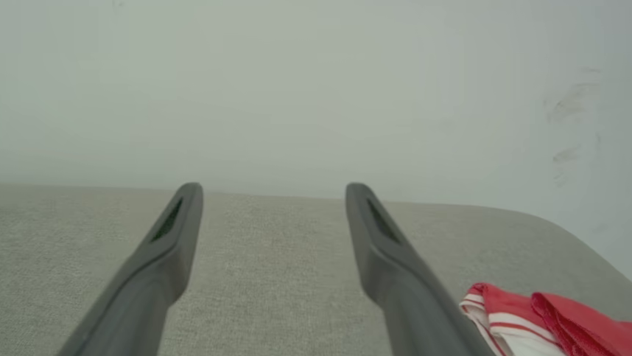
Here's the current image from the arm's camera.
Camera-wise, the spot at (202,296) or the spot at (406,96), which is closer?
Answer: The spot at (202,296)
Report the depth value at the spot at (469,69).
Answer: Around 59.7 cm
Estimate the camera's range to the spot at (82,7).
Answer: Around 53.4 cm
